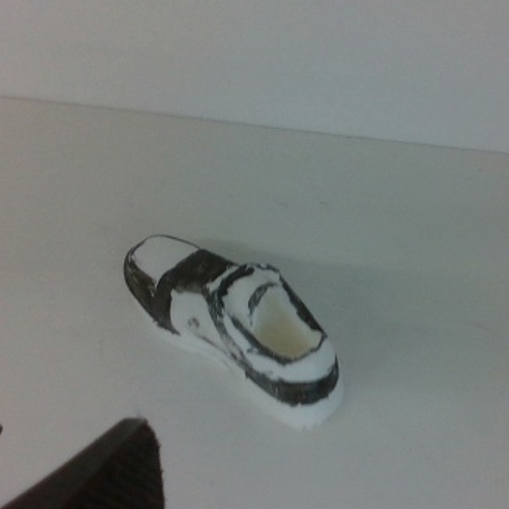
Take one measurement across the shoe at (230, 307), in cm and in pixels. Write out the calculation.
Real size ≈ 16.4 cm
Edges: (144, 240), (342, 395)
Size in pixels = √((342 − 144)² + (395 − 240)²) = 251 px
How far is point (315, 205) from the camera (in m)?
0.541
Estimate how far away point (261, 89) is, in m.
0.572
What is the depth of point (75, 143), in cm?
58.0
